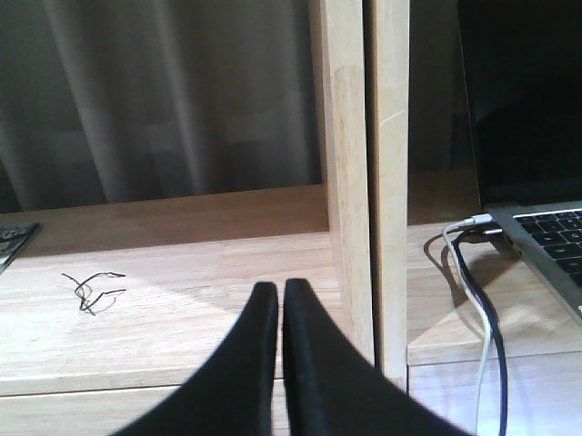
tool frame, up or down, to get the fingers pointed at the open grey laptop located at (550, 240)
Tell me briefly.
Move down.
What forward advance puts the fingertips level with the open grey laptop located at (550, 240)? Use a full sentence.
Along the gripper's pointing direction, the open grey laptop located at (550, 240) lies ahead of the fingertips by 10in.
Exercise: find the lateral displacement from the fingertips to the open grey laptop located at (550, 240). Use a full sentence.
The left/right displacement of the open grey laptop located at (550, 240) relative to the tool tip is 10in right.
